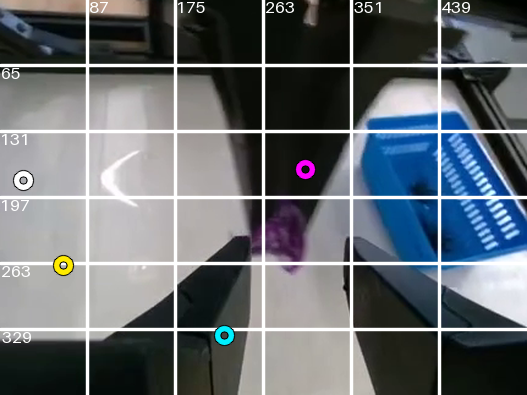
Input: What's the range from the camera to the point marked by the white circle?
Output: ~34.0 centimeters
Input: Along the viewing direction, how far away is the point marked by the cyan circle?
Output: ~6.6 centimeters
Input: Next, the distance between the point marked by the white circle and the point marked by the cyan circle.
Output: ~34.0 centimeters
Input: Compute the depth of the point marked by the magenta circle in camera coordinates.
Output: ~11.7 centimeters
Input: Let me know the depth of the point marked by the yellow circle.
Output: ~31.0 centimeters
